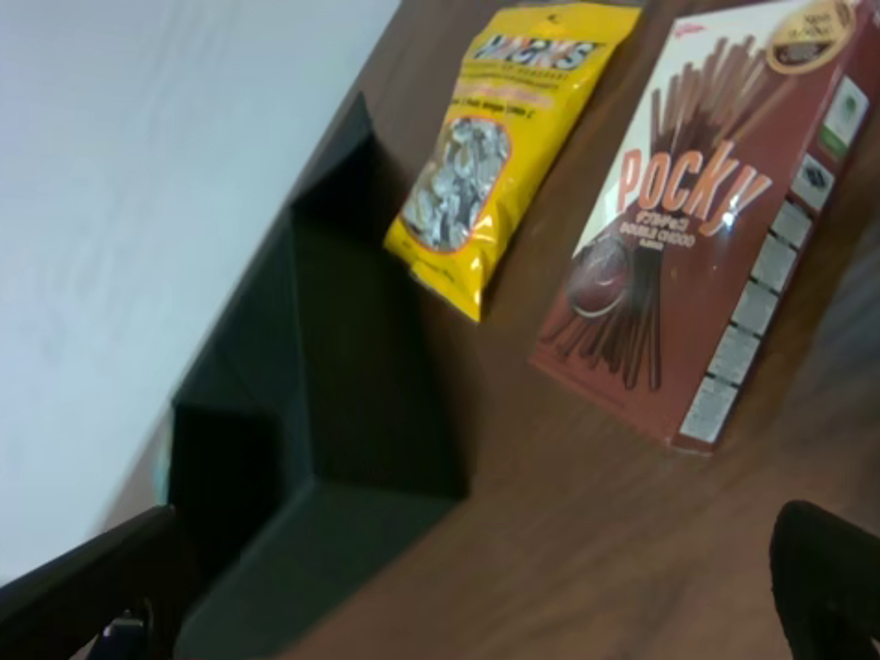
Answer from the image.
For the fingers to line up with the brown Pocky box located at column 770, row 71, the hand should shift 9.4 centimeters right.
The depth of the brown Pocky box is 19.0 centimeters.
